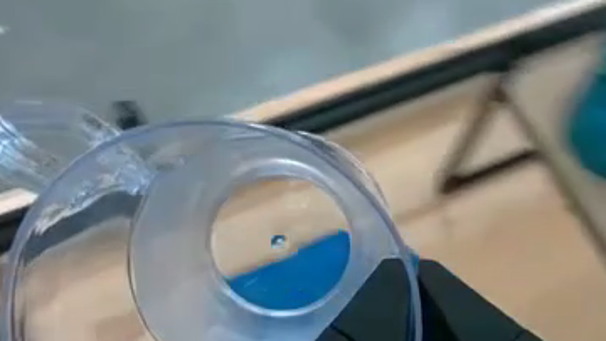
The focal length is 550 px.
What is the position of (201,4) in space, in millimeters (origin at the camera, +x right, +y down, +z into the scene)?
(-276, -461, 1574)

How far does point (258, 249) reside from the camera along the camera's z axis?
39.4 cm

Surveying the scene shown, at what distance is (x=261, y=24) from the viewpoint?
1547 millimetres

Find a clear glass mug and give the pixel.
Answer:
(206, 254)

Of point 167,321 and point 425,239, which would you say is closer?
point 167,321

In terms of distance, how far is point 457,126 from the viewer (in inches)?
17.42

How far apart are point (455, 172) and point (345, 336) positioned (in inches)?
14.62

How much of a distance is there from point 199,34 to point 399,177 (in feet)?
4.000

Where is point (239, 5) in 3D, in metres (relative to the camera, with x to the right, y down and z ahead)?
(-0.171, -0.459, 1.573)

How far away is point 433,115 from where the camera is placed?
446mm

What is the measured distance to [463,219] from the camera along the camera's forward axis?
407 mm

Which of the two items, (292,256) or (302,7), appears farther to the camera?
(302,7)

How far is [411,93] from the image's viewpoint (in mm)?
447

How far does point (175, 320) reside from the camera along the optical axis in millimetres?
147

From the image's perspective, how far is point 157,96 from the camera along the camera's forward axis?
1.437 m

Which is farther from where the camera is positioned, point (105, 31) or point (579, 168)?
point (105, 31)

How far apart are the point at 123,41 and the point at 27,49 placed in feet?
0.773

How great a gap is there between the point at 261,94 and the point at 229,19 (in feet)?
0.865
